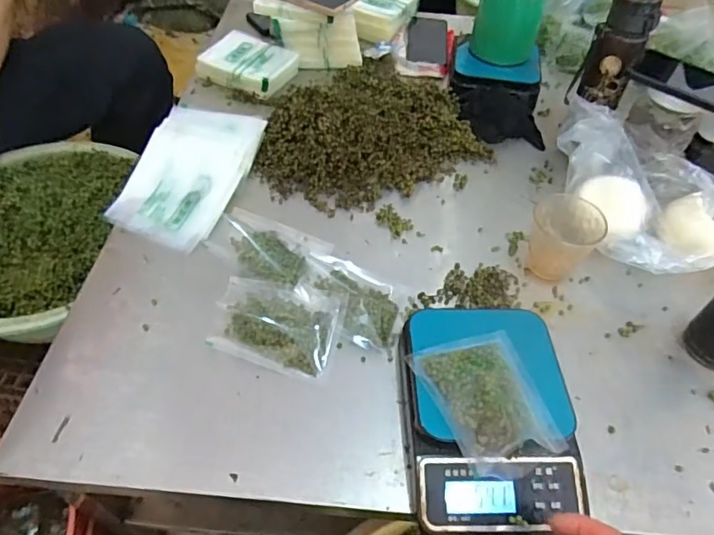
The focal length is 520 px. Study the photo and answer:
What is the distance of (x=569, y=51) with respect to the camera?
3.188ft

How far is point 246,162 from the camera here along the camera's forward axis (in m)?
0.732

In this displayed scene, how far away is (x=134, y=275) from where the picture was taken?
621 mm

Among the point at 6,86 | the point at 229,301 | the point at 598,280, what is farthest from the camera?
the point at 6,86

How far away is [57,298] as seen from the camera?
27.35 inches

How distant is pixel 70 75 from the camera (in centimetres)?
92.9

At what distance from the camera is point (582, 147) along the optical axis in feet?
2.085

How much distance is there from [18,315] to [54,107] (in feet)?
1.393

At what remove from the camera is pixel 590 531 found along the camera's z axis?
0.366 m

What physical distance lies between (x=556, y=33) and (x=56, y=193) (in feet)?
2.965

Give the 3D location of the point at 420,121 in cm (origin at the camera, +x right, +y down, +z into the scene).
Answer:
(9.8, -22.6, 80.2)

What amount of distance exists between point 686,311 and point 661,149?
0.208 meters

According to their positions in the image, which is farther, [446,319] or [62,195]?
[62,195]

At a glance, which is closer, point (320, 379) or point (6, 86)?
point (320, 379)

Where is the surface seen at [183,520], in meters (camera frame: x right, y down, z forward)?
(-0.221, 0.322, 0.662)

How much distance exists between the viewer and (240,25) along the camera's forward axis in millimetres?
1003

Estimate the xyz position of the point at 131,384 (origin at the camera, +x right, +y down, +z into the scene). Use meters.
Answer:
(-0.232, 0.120, 0.536)

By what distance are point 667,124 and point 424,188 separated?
320 millimetres

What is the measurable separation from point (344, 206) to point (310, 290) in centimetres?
16.4

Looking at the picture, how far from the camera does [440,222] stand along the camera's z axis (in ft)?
2.324

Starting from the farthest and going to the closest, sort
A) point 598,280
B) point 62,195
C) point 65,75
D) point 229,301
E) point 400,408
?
point 65,75 → point 62,195 → point 598,280 → point 229,301 → point 400,408

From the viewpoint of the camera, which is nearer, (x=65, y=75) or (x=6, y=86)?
(x=6, y=86)

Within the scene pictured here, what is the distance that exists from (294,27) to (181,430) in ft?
2.251
